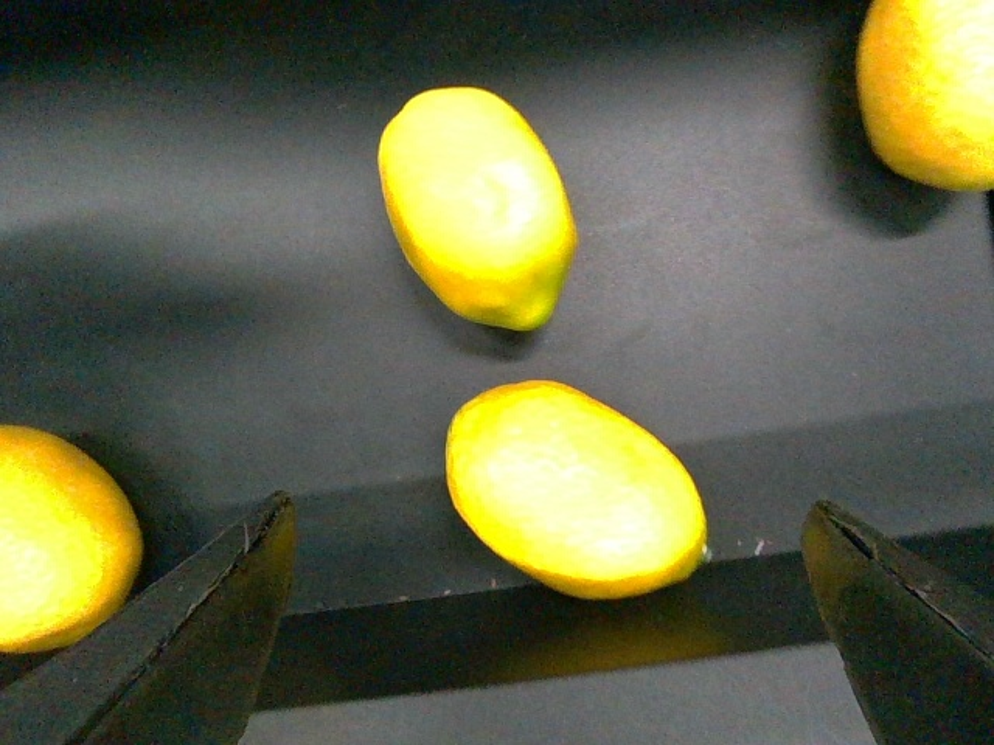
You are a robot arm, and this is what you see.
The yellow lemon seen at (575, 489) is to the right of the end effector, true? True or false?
true
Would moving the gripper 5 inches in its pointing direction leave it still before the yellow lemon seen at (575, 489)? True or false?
false
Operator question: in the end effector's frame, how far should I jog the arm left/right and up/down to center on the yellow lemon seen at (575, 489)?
right 0.5 inches; down 1.6 inches
